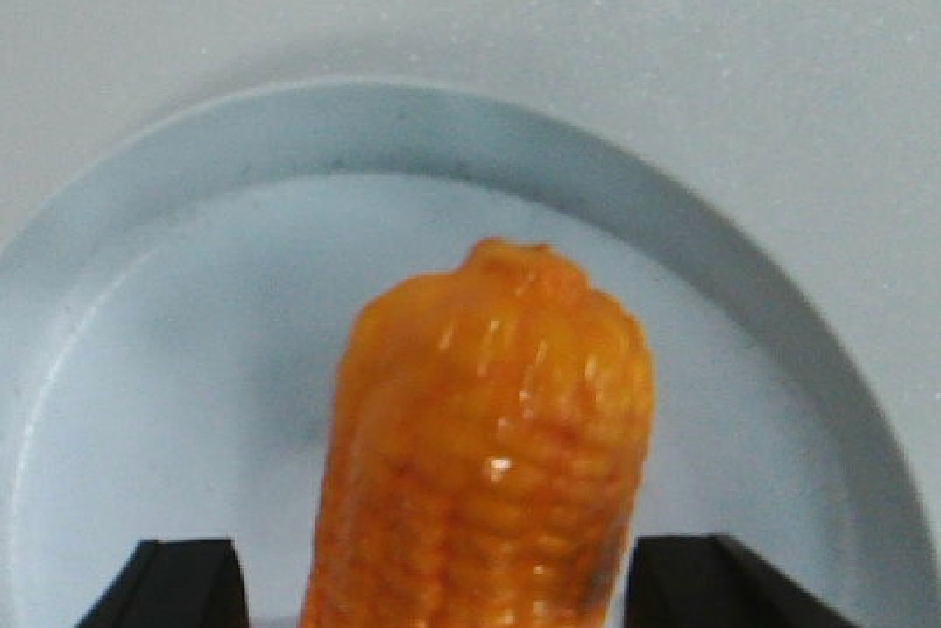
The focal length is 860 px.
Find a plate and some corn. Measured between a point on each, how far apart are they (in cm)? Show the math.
Plate: at (127, 390), depth ≈ 17.4 cm
Corn: at (496, 390), depth ≈ 10.6 cm
Gap across the image ≈ 6.8 cm
Depth gap = 17.4 − 10.6 = 6.8 cm
Total distance = √(gap across the image² + depth gap²) = √(6.8² + 6.8²) = 9.6 cm
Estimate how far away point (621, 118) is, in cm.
14.6
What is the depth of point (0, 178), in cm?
17.9
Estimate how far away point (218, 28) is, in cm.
16.4
